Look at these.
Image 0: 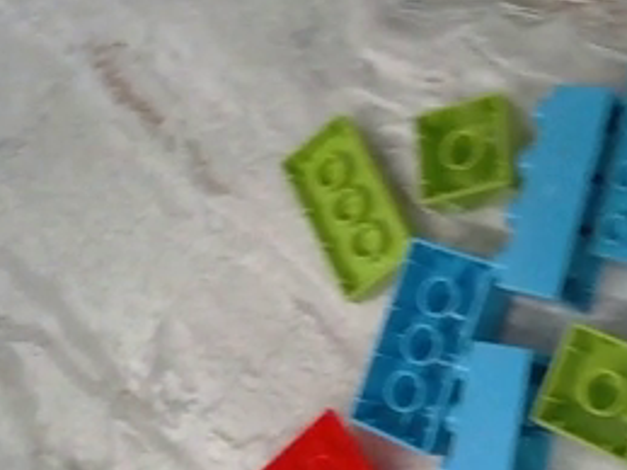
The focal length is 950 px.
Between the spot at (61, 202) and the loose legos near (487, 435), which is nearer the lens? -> Should be the loose legos near (487, 435).
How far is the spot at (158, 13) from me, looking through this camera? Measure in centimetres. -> Depth: 43.6 centimetres.
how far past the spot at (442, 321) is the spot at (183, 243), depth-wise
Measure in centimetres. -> Depth difference is 9.7 centimetres.
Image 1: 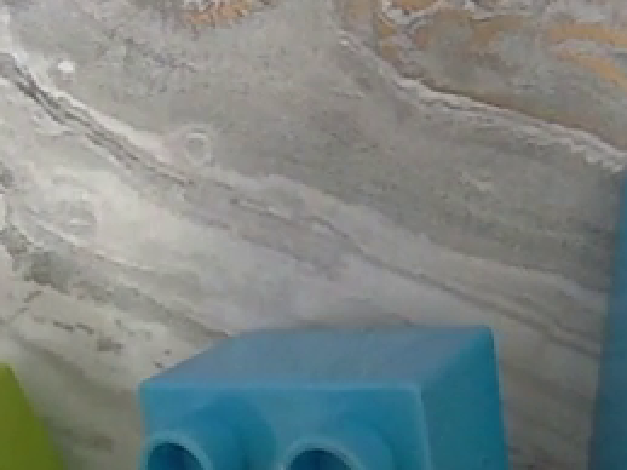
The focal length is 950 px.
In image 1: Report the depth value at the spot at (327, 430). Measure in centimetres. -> The depth is 8.0 centimetres.
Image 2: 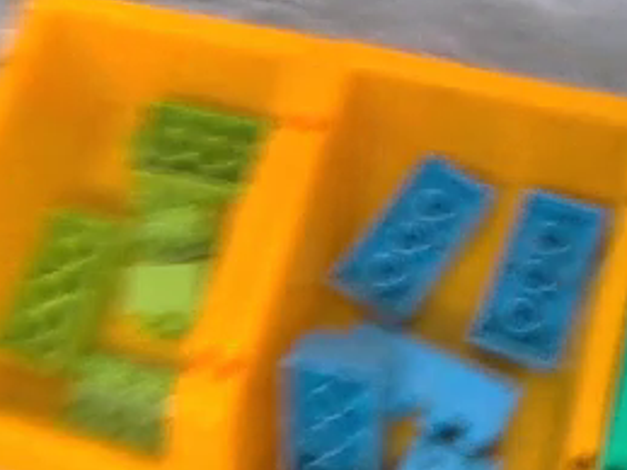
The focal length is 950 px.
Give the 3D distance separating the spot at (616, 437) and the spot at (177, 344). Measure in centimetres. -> 18.4 centimetres or so.
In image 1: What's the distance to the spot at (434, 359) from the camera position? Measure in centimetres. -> About 8.8 centimetres.
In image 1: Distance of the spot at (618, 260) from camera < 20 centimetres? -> Yes
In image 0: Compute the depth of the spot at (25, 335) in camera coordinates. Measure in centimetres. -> Around 44.1 centimetres.
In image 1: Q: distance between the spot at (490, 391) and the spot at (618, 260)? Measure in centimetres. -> Approximately 2.0 centimetres.
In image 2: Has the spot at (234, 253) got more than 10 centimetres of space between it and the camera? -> Yes
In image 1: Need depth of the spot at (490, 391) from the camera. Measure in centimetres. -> 9.8 centimetres or so.
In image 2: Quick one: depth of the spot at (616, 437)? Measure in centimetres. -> 27.1 centimetres.
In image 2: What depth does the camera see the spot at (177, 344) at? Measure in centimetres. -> Depth: 38.6 centimetres.
